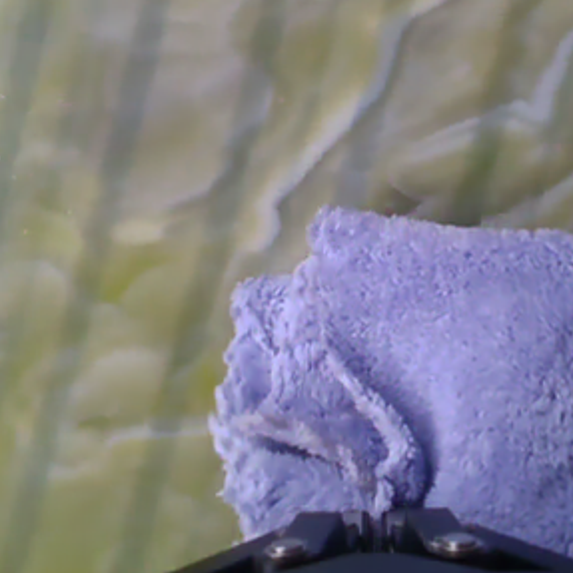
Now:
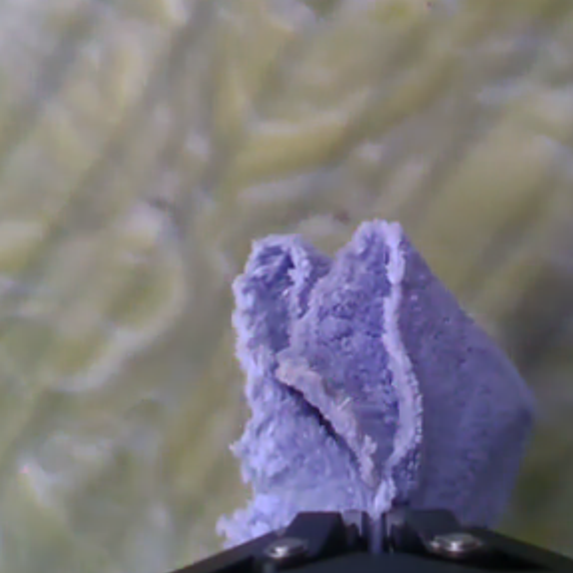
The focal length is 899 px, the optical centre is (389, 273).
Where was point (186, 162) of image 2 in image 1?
out of view
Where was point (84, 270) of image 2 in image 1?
out of view
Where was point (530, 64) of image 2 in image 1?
out of view
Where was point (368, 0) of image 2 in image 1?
out of view
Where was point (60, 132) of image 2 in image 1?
out of view
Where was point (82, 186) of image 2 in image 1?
out of view
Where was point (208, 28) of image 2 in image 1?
out of view
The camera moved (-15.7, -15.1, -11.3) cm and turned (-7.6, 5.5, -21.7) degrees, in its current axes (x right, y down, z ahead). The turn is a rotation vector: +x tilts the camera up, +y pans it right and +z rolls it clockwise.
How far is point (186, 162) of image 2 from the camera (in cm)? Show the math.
Match in image 1: out of view, so can't triangulate
Depth ≈ 40.1 cm
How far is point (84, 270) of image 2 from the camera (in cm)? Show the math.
Match in image 1: out of view, so can't triangulate
Depth ≈ 41.0 cm
